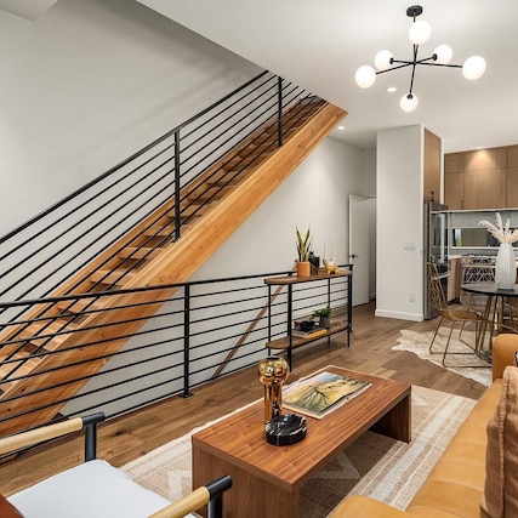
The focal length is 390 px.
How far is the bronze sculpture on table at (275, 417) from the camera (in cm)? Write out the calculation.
Endpoints: (275, 356), (285, 446)
Physical span ≈ 38.7 cm
Span in the image = sqrt((285 - 275)^2 + (446 - 356)^2) = 91 px
Distance from the camera = focal length * physical span / span in the image = 390 * 38.7 / 91 = 165.9 cm
